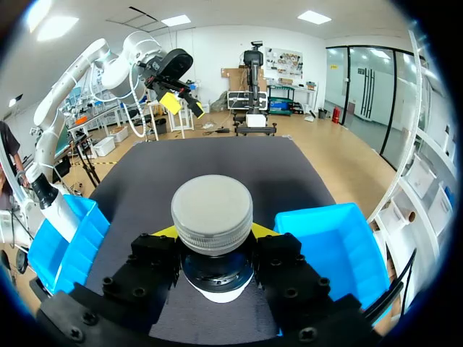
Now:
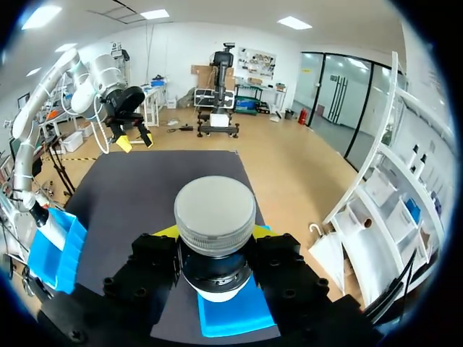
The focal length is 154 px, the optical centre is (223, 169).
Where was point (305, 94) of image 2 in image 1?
[336, 91]
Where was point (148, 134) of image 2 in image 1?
[198, 103]
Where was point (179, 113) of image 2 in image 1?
[214, 116]
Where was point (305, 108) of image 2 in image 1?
[337, 106]
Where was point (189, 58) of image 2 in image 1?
[217, 62]
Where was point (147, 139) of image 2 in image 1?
[197, 109]
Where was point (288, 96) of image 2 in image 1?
[319, 94]
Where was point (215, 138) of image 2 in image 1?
[254, 137]
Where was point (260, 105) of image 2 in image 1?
[294, 106]
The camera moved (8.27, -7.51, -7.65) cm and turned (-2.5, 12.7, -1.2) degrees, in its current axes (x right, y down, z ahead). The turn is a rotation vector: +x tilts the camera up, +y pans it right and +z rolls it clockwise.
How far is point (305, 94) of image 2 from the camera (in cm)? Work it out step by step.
Match in image 1: (336, 91)
Lens distortion: too large to triangulate
Depth ≈ 369.0 cm
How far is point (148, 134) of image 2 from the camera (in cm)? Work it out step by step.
Match in image 1: (198, 103)
Lens distortion: too large to triangulate
Depth ≈ 39.4 cm
